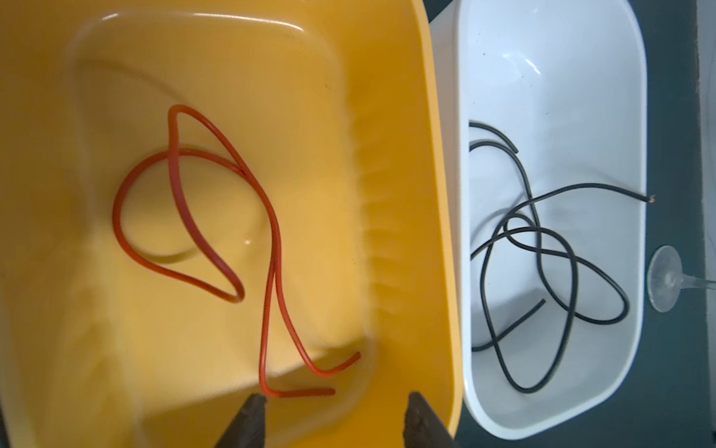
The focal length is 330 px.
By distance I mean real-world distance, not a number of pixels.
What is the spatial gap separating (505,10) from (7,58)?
0.240m

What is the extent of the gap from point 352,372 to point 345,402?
1.7cm

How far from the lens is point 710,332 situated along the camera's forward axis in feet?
1.453

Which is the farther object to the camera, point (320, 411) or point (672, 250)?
point (672, 250)

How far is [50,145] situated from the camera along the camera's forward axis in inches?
4.79

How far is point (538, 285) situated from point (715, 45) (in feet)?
1.314

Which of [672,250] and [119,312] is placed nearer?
[119,312]

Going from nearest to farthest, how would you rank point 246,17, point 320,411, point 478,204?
1. point 246,17
2. point 320,411
3. point 478,204

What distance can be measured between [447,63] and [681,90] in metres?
0.397

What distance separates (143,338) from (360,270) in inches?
4.70

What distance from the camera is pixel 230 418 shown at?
0.167m

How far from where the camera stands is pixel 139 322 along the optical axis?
0.480 feet

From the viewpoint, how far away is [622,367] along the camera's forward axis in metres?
0.229

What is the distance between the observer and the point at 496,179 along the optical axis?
25.7cm

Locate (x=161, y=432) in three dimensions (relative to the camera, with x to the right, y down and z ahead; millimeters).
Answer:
(-97, 96, 151)

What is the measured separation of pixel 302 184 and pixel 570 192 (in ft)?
0.701

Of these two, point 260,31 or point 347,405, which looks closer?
point 260,31

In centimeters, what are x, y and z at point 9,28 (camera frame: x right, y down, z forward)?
(-11.4, -6.0, 9.9)

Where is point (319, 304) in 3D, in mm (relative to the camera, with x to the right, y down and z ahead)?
(-24, 45, 190)

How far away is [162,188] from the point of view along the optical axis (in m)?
0.150

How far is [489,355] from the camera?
0.248 metres

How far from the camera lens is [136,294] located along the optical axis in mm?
146

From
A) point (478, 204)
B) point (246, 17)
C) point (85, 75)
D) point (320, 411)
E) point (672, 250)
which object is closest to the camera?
point (85, 75)
